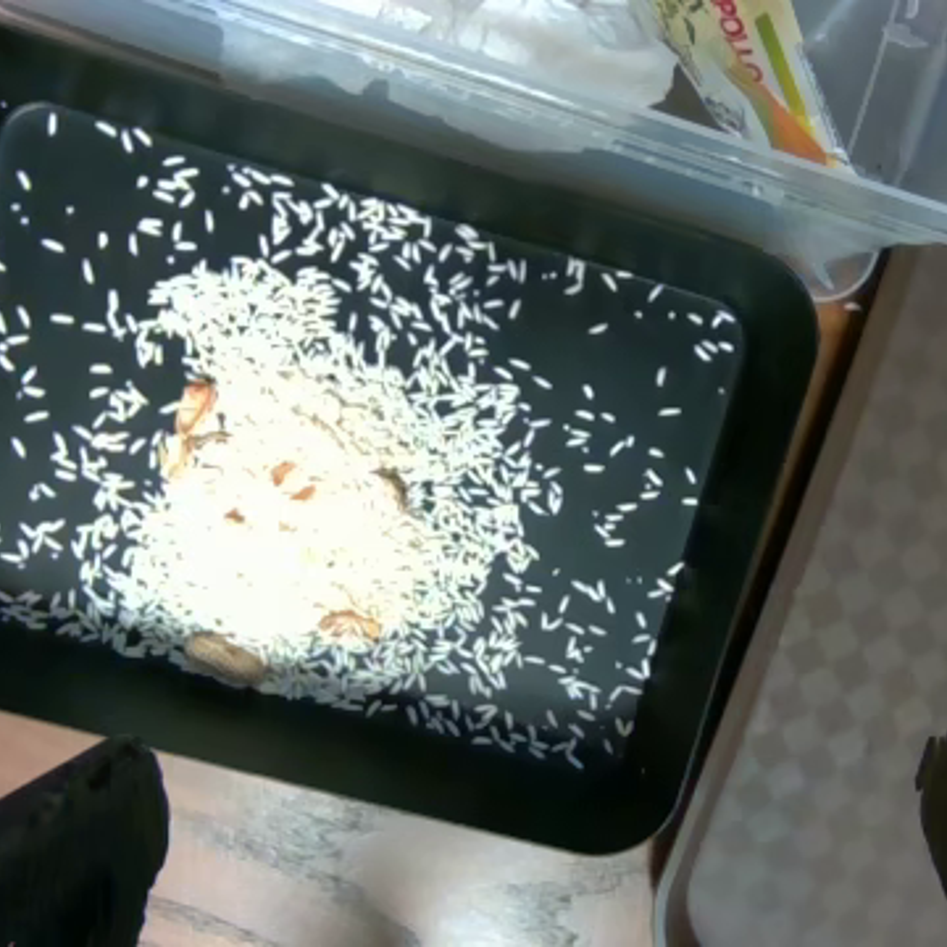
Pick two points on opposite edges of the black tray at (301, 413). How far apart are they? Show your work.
Actual span ≈ 19.6 cm
Opposite edges: (215, 761), (370, 139)
Span in pixels = √((370 − 215)² + (761 − 139)²) = 641 px
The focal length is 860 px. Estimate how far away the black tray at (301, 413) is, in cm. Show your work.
Depth = focal length × actual span / span in pixels = 860 × 19.6 / 641 = 26.3 cm
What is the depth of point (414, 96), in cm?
22.1
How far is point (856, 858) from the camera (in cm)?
30.6
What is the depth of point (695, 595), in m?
0.288
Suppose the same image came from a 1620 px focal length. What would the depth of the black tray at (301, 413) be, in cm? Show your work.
Depth = focal length × actual span / span in pixels = 1620 × 19.6 / 641 = 49.5 cm
